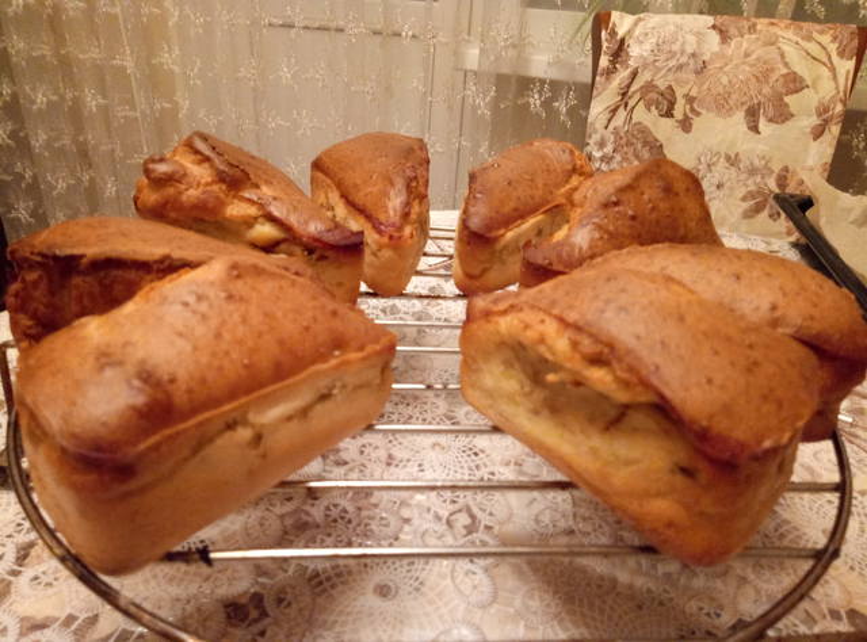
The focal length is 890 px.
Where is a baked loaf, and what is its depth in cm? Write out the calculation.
Location: (190, 404)
Opposite edges: (33, 480), (369, 320)
Size in the image = sqrt((369 - 33)**2 + (480 - 320)**2) = 372 px
Physical size ~ 9.0 cm
Distance from the camera = focal length * physical size / size in the image = 890 * 9.0 / 372 = 21.5 cm
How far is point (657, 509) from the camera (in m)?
0.224
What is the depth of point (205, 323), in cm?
21.7
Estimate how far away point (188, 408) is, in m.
0.206
